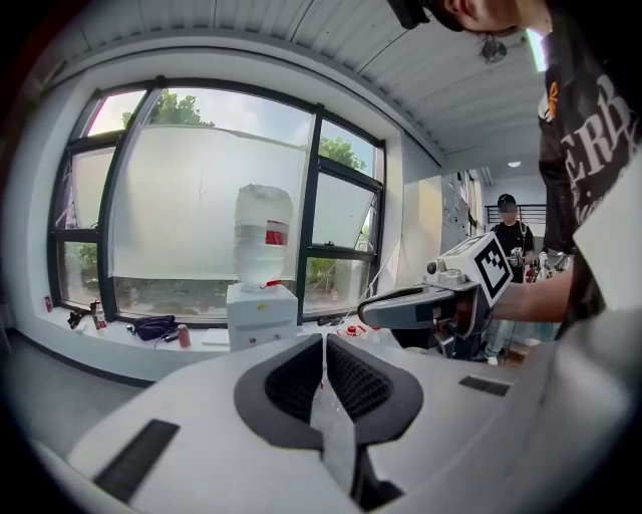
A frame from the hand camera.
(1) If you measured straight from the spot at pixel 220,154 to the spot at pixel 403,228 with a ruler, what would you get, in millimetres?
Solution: 1851
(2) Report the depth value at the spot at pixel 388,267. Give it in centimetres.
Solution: 163.2
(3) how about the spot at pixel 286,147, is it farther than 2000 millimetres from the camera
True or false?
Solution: False.
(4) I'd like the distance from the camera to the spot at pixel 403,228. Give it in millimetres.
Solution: 1480
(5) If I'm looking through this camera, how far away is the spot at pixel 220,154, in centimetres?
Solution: 95.6
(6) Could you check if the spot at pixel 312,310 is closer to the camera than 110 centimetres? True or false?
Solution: False.
